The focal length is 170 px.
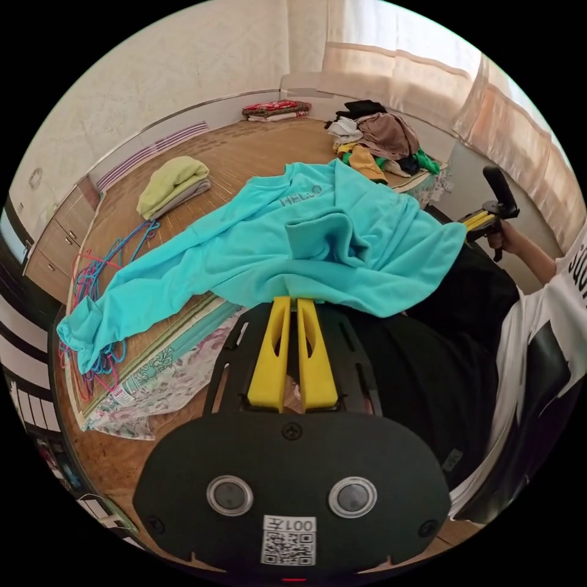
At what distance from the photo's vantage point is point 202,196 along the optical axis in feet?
1.425

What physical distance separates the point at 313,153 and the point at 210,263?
2.239 ft

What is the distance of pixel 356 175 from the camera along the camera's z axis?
37.6 centimetres

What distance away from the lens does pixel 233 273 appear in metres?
0.263

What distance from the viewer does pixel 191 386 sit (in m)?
0.388

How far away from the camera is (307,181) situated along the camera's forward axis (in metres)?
0.385

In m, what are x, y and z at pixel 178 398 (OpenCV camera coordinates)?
(-0.345, 0.294, 0.383)

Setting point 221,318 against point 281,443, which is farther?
point 221,318

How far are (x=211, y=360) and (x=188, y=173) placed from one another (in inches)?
20.97

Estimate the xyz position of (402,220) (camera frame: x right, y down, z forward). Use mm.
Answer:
(198, -146, 270)

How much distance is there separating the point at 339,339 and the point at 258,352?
0.137 ft

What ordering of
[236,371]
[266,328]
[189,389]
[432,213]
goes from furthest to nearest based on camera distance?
[432,213] > [189,389] > [266,328] > [236,371]

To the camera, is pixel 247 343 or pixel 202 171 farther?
pixel 202 171

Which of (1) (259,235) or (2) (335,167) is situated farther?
(2) (335,167)

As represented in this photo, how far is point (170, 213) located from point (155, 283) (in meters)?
0.307

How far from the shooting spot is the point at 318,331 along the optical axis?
0.092 metres

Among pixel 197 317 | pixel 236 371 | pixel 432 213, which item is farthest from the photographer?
pixel 432 213

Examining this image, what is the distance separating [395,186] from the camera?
0.464 metres

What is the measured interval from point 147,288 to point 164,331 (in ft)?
0.293

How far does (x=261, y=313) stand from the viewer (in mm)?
104

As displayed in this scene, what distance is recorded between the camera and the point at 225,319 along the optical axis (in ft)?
0.990

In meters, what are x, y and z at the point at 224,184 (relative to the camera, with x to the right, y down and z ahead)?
(-0.232, -0.367, 0.459)

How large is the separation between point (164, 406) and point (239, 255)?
484 millimetres
